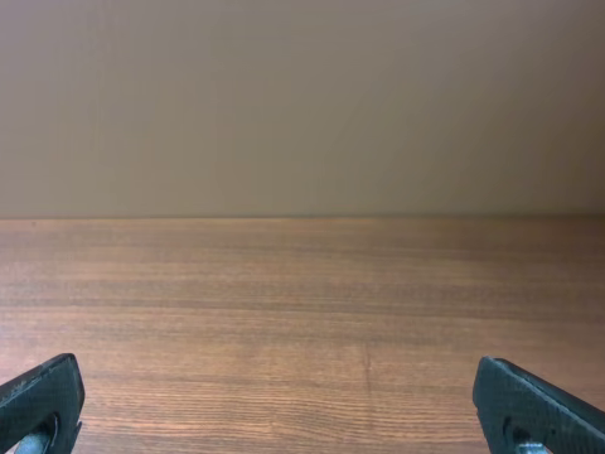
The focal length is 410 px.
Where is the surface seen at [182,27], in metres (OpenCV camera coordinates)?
(-0.149, -0.248, 0.498)

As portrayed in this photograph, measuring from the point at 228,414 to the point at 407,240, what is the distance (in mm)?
356

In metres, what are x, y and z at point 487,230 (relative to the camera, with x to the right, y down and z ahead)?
(0.267, 0.005, 0.601)

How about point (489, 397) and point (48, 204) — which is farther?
point (48, 204)

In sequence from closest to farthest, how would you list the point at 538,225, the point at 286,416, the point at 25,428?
the point at 25,428 < the point at 286,416 < the point at 538,225

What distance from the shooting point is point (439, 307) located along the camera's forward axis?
0.437 meters

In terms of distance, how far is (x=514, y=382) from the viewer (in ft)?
0.271

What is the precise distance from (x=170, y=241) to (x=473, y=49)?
47.1 centimetres

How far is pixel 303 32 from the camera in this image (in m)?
0.504

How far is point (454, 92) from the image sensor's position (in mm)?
546

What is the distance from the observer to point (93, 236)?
580 millimetres

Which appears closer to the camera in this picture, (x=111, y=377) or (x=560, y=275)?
(x=111, y=377)

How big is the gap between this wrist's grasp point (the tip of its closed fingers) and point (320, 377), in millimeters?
267

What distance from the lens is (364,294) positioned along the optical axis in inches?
18.00

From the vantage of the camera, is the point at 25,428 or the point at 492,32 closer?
the point at 25,428

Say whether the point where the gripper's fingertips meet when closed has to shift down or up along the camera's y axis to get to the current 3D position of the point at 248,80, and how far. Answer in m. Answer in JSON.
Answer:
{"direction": "up", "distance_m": 0.227}

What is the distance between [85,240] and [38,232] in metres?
0.090

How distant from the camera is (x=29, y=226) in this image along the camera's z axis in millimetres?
611

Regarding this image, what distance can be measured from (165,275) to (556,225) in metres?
0.563

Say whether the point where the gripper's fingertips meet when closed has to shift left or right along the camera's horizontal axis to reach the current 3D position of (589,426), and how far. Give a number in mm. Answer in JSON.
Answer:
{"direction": "right", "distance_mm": 48}

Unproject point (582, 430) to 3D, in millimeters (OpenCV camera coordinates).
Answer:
(44, 32, 65)

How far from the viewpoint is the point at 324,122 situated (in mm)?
563

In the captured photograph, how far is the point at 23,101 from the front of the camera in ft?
1.777

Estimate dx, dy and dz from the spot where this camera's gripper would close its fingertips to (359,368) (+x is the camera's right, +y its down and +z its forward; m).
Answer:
(0.053, 0.088, 0.260)

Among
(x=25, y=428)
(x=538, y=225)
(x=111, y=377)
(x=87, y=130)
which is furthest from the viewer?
(x=538, y=225)

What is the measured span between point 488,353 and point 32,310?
18.07 inches

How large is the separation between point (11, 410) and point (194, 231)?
54.2 cm
